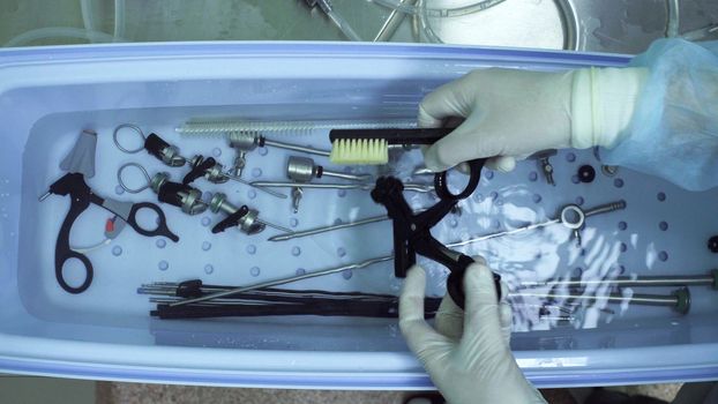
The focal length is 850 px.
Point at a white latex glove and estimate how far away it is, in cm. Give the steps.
Pixel: (530, 112)
Edges: (421, 126), (636, 96)
Apparent size = √((636 - 421)² + (126 - 96)²) = 217 px
Physical size ≈ 18.1 cm
Distance = focal length · physical size / apparent size = 850 · 18.1 / 217 = 70.9 cm
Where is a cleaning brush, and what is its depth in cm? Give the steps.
Pixel: (283, 126)
Edges: (177, 128), (414, 124)
Apparent size = √((414 - 177)² + (128 - 124)²) = 237 px
Physical size ≈ 23.0 cm
Distance = focal length · physical size / apparent size = 850 · 23.0 / 237 = 82.5 cm
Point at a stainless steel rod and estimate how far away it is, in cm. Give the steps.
Pixel: (283, 281)
Edges: (170, 304), (391, 257)
Apparent size = √((391 - 170)² + (304 - 257)²) = 226 px
Physical size ≈ 22.0 cm
Distance = focal length · physical size / apparent size = 850 · 22.0 / 226 = 82.7 cm
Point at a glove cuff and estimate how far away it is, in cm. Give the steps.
Pixel: (604, 104)
Edges: (578, 148), (628, 67)
Apparent size = √((628 - 578)² + (148 - 67)²) = 95 px
Physical size ≈ 7.7 cm
Distance = focal length · physical size / apparent size = 850 · 7.7 / 95 = 68.9 cm
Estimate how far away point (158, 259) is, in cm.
84.3
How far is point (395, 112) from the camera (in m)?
0.827
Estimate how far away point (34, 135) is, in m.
0.807
